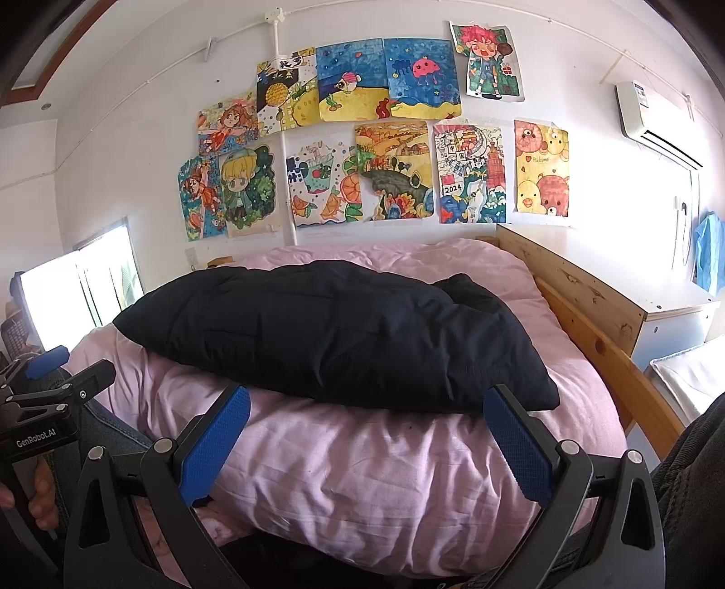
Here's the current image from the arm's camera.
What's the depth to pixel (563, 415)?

approximately 8.8 in

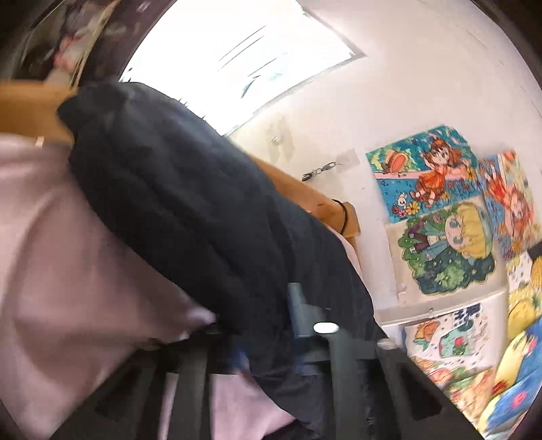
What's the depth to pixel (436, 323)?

approximately 15.5 in

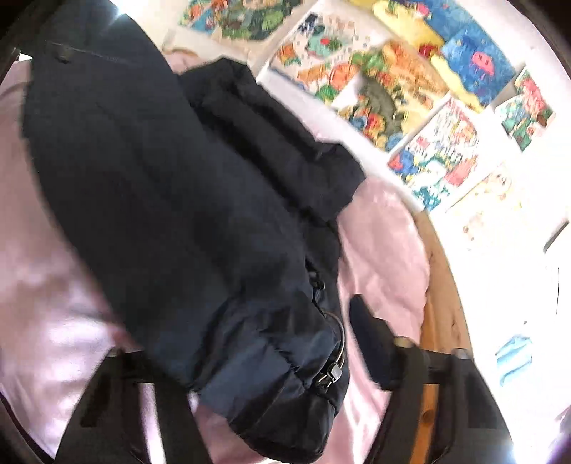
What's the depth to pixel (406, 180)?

approximately 26.9 in

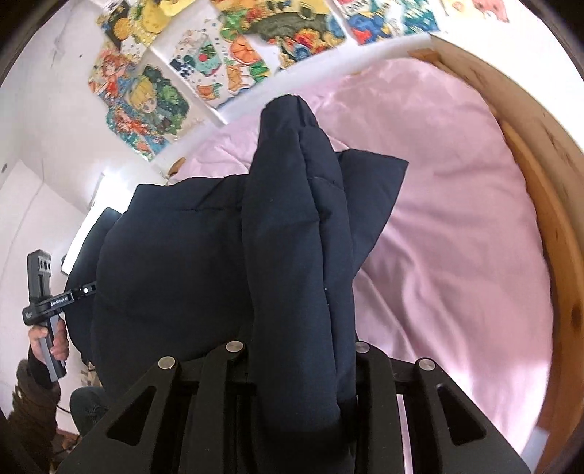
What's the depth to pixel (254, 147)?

approximately 21.3 in

